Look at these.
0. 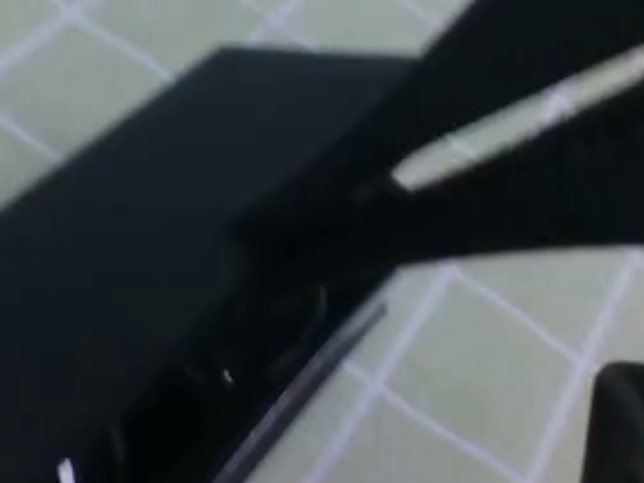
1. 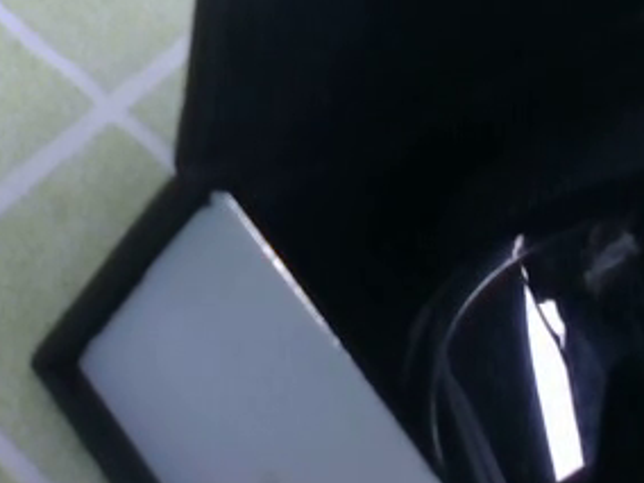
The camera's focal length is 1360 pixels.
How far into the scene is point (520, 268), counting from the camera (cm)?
15.5 cm

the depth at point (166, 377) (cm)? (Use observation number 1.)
13.2 cm

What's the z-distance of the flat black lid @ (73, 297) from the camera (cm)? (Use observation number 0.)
21.6 cm

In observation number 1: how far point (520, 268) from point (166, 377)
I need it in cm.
4.5 cm

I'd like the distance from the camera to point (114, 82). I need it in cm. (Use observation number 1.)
16.9 cm

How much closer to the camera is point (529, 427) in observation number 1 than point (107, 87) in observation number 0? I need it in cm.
18.4 cm

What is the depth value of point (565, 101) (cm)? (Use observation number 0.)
40.8 cm

